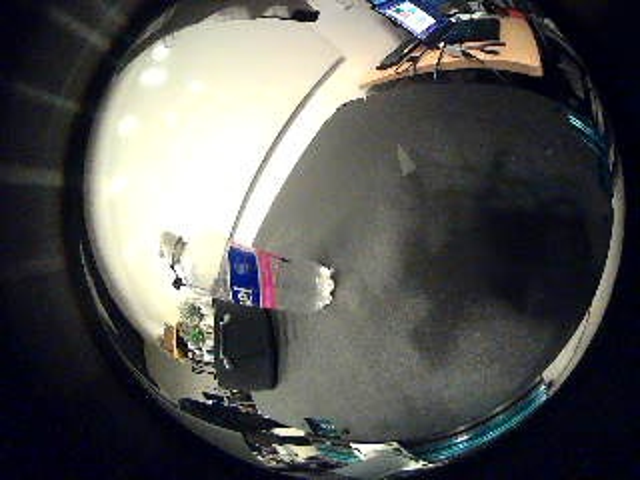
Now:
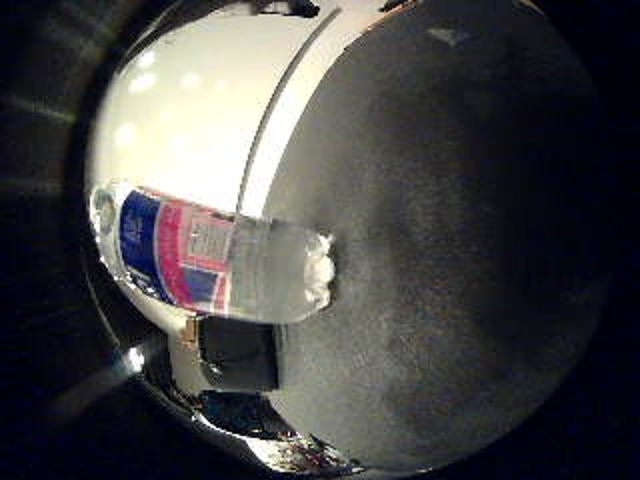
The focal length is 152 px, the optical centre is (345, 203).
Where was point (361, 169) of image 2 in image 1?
[347, 236]
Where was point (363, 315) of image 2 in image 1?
[346, 302]
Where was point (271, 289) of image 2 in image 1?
[309, 290]
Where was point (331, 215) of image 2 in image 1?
[330, 257]
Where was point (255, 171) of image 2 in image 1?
[253, 200]
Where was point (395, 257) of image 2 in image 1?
[359, 277]
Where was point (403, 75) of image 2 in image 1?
[374, 183]
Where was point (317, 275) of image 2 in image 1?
[326, 285]
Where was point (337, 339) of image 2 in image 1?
[333, 318]
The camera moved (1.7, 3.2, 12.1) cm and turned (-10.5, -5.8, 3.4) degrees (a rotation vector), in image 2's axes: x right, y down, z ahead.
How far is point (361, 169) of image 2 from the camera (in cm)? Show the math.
Match in image 1: (347, 236)
Lens distortion: small
Corrected for the turn = (347, 236) rotated by (10.5, 5.8, -3.4) degrees = (363, 207)
Parallax in y = 207 - 169 = 38 px
Pixels from centre = 207 - 203 = 4 px
Depth = (focal length * move down - pixels from centre * move ahead) / parallax = (152 * 3.2 - 4 * 12.1) / 38 = (486.4 - 48.4) / 38 = 438 / 38 = 11.5 cm
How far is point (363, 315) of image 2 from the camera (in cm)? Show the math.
Match in image 1: (346, 302)
Lens distortion: too large to triangulate
Depth by eye: about 7.0 cm
